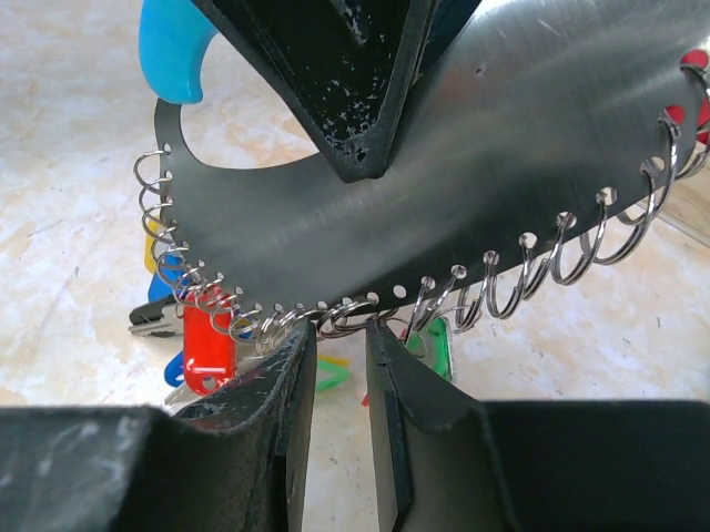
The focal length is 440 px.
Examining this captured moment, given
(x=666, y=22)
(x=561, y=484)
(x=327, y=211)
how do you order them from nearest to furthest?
(x=561, y=484), (x=666, y=22), (x=327, y=211)

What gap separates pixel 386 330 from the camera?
0.425 ft

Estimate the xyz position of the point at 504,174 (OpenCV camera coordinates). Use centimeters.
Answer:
(3.5, -2.2, 10.1)

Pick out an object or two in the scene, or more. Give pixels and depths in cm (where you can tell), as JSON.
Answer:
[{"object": "green tag", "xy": [436, 346]}, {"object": "keyring", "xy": [492, 290]}, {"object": "red tag", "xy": [208, 338], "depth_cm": 17.6}]

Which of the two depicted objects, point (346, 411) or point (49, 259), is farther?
point (49, 259)

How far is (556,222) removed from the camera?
0.329 ft

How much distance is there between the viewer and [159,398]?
199 mm

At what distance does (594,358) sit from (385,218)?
0.600 ft

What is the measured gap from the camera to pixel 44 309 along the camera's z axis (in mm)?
220

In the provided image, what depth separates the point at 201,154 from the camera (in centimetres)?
30.7

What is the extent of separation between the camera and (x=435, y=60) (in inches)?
3.87

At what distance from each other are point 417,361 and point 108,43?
43.1 cm

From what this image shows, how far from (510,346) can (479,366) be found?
0.023 m

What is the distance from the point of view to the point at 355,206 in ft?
0.398

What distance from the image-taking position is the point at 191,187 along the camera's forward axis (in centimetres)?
14.7

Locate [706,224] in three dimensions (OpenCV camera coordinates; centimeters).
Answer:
(24.5, -3.2, 30.0)

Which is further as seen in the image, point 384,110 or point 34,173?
point 34,173

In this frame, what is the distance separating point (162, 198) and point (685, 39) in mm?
151
